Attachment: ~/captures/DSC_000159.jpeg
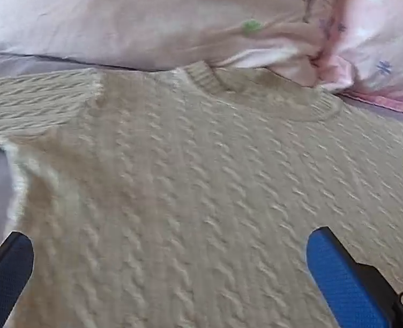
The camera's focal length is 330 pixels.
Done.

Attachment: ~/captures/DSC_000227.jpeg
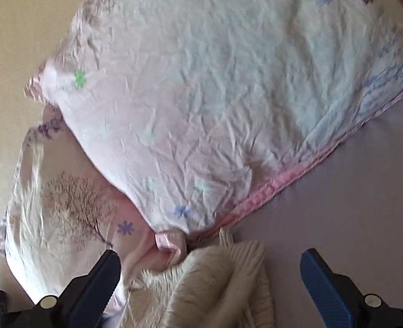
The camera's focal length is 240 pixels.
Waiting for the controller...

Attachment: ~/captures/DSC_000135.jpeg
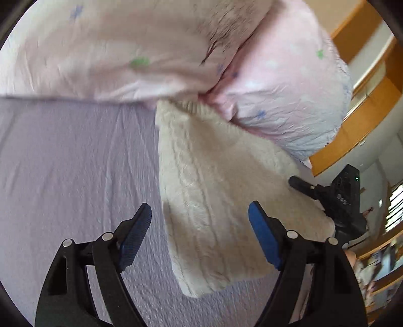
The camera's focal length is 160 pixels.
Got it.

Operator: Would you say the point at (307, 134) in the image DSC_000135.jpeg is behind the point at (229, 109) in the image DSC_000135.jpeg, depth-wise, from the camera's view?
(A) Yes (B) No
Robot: (A)
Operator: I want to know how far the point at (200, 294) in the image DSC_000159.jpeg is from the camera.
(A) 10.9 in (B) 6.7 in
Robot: (B)
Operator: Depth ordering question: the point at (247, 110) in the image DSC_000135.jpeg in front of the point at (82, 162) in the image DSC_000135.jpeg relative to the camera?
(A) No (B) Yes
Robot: (A)
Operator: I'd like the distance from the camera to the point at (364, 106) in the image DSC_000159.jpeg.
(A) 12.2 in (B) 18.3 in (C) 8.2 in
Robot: (B)
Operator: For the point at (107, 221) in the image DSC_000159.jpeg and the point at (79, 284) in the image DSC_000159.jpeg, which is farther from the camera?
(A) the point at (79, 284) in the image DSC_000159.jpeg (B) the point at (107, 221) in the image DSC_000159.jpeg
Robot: (B)
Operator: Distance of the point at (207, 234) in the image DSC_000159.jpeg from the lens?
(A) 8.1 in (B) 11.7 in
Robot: (A)
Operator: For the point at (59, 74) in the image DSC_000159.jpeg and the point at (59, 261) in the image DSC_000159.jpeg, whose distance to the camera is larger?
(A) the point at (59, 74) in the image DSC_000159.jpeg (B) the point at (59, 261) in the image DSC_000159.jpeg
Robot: (A)
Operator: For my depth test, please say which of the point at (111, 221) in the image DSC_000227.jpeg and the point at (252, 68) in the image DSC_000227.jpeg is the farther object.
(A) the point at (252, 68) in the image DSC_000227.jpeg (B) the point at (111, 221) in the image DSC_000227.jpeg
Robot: (B)
